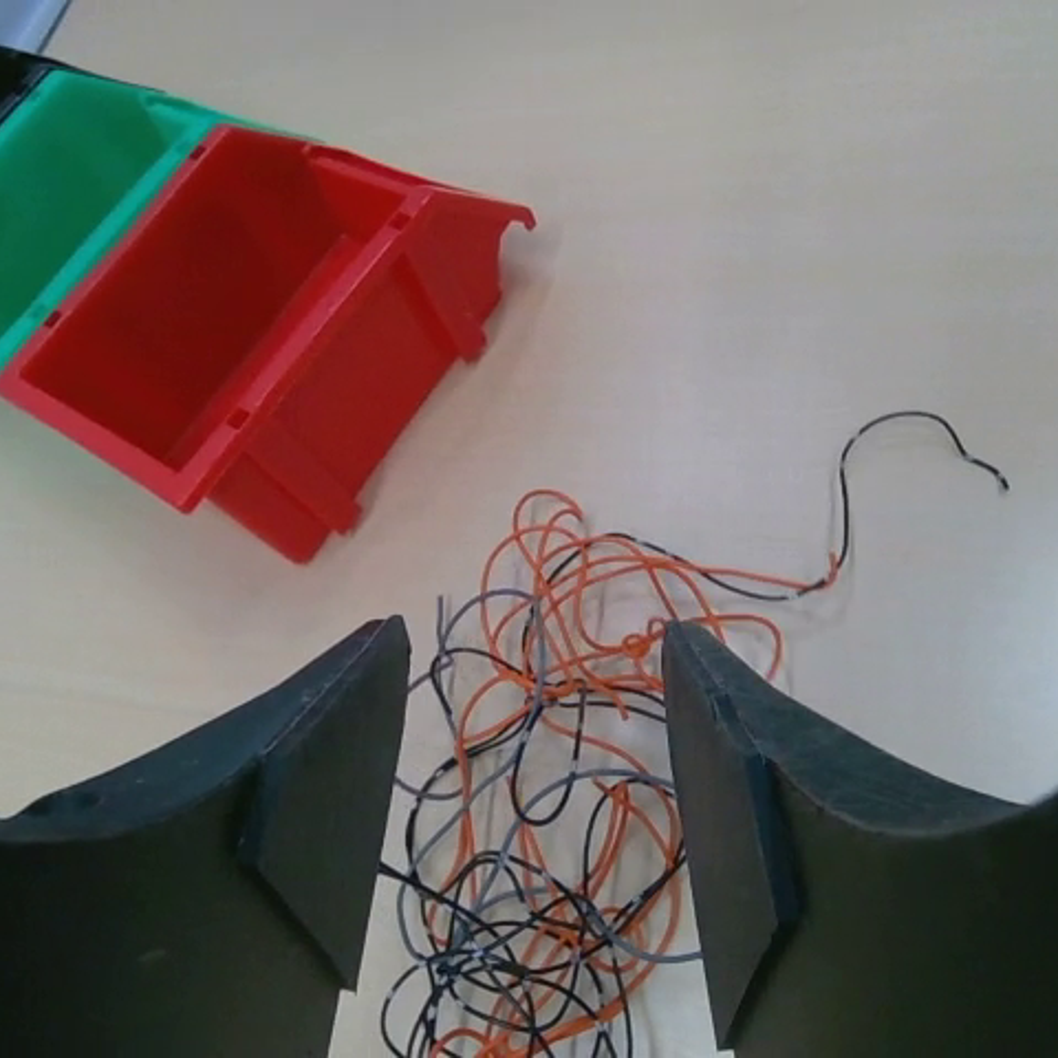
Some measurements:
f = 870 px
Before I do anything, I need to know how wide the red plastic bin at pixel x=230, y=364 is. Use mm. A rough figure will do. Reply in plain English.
The estimated width of the red plastic bin at pixel x=230, y=364 is 133 millimetres.
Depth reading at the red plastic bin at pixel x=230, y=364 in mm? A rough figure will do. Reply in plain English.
Judging by eye, the red plastic bin at pixel x=230, y=364 is 397 millimetres from the camera.
